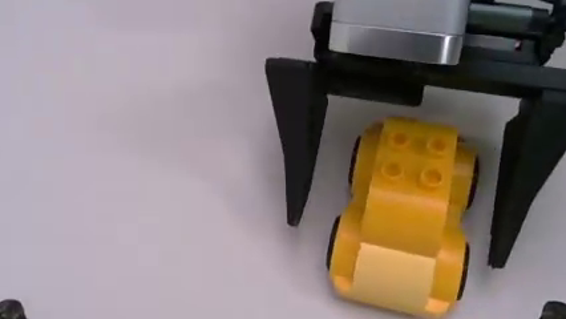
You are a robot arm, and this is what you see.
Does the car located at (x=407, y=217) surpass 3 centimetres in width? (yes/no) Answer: Yes
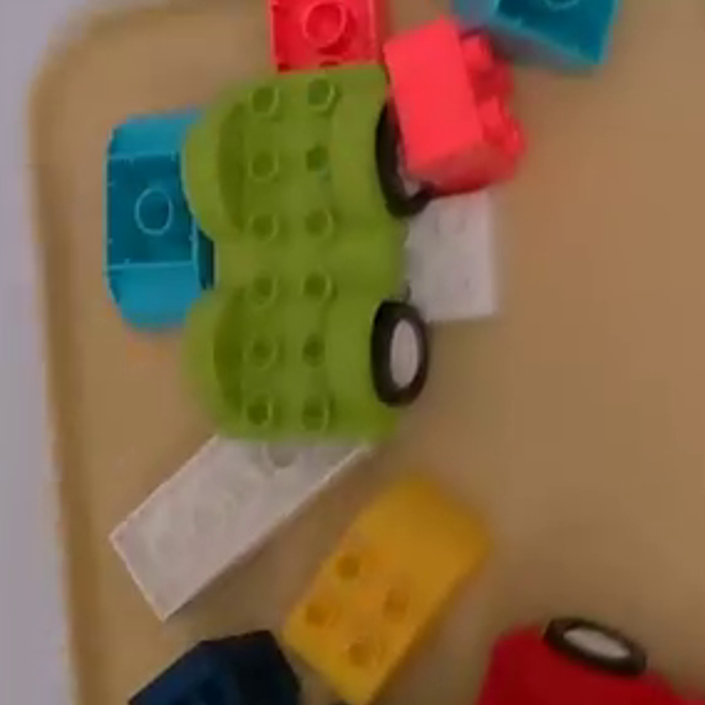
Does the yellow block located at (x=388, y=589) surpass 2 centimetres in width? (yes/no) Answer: Yes
